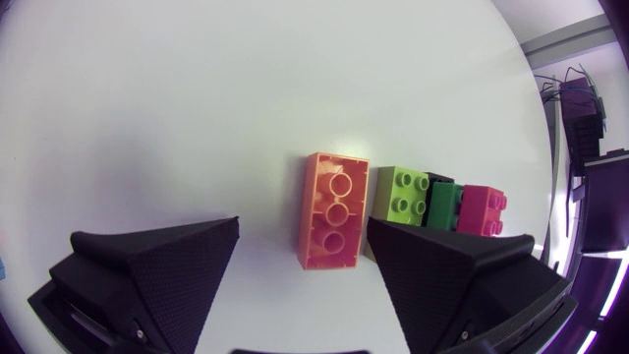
**What is the depth value of the point at column 341, row 39?
(A) 1.4 centimeters
(B) 6.8 centimeters
(C) 3.1 centimeters
(D) 14.8 centimeters**
D

**The point at column 429, row 248 or the point at column 200, row 88, farther from camera?
(A) the point at column 429, row 248
(B) the point at column 200, row 88**
B

**What's the camera's distance to the point at column 209, row 122?
(A) 2.6 centimeters
(B) 1.2 centimeters
(C) 12.3 centimeters
(D) 5.6 centimeters**
C

